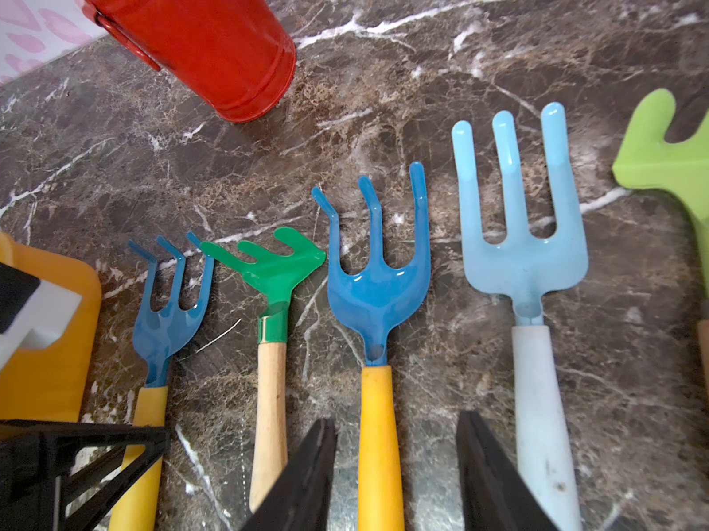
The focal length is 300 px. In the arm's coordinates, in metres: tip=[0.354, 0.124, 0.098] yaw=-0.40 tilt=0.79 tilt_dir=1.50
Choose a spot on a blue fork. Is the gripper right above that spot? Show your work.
Blue fork: pixel (377, 297)
Spot straight below the gripper: (442, 402)
Error right in the picture ~ -0.035 m
Error up in the picture ~ 0.056 m
Picture right, in the arm's axes = (cos(yaw), sin(yaw)) = (cos(-0.40), sin(-0.40)) = (0.921, -0.389)
Picture up, in the arm's axes = (-sin(yaw), cos(yaw)) = (0.389, 0.921)
Move = error right * picture right + error up * picture up = -0.035 * (0.921, -0.389) + 0.056 * (0.389, 0.921) = (-0.010, 0.065) m
New position = tip + move = (0.354, 0.124) + (-0.010, 0.065) = (0.344, 0.189) m
Distance to move = sqrt((-0.010)**2 + 0.065**2) = 0.066 m
Lined up (within 0.02 m)? 0.066 >= 0.02, so no
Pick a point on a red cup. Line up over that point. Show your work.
Red cup: pixel (220, 43)
Spot straight below the gripper: (442, 402)
Error right in the picture ~ -0.136 m
Error up in the picture ~ 0.221 m
Picture right, in the arm's axes = (cos(yaw), sin(yaw)) = (cos(-0.40), sin(-0.40)) = (0.921, -0.389)
Picture up, in the arm's axes = (-sin(yaw), cos(yaw)) = (0.389, 0.921)
Move = error right * picture right + error up * picture up = -0.136 * (0.921, -0.389) + 0.221 * (0.389, 0.921) = (-0.039, 0.256) m
New position = tip + move = (0.354, 0.124) + (-0.039, 0.256) = (0.315, 0.380) m
Distance to move = sqrt((-0.039)**2 + 0.256**2) = 0.259 m
Lined up before the move (within 0.02 m)? 0.259 >= 0.02, so no
